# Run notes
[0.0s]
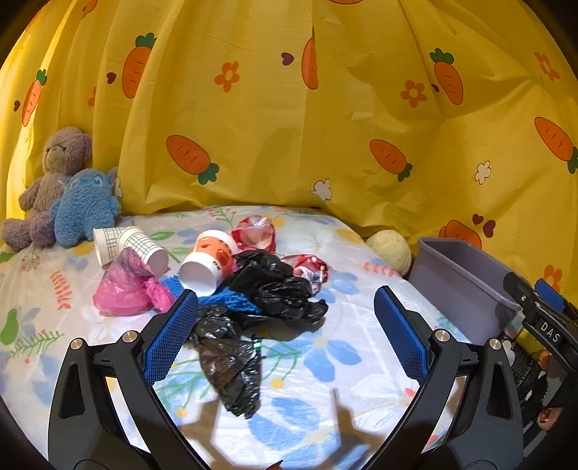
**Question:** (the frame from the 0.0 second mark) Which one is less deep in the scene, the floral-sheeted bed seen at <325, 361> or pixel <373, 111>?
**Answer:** the floral-sheeted bed seen at <325, 361>

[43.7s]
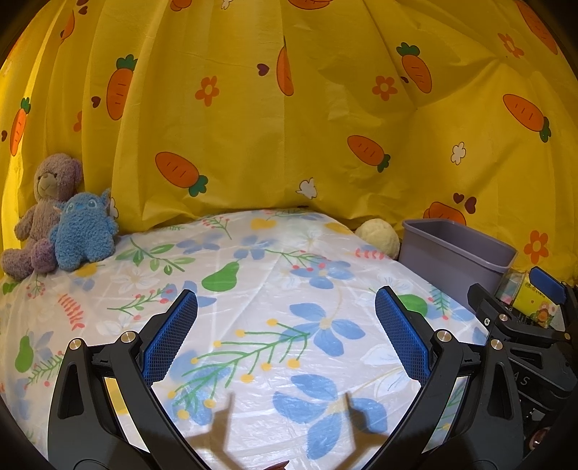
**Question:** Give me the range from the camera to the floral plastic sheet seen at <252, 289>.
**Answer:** 12.7 in

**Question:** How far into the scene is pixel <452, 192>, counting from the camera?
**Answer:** 19.5 in

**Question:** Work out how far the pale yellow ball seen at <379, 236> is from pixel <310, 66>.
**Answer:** 20.8 in

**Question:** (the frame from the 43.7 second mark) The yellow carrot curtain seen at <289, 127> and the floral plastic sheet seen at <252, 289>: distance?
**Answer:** 14.2 in

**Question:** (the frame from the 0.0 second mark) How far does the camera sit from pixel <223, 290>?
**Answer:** 9.2 in

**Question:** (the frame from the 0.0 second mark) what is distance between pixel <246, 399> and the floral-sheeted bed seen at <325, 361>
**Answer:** 3.9 in

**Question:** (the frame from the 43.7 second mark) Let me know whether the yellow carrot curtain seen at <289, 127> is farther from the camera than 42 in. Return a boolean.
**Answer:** false

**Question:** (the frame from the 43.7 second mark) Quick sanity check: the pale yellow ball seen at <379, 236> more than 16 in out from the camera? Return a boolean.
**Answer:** true

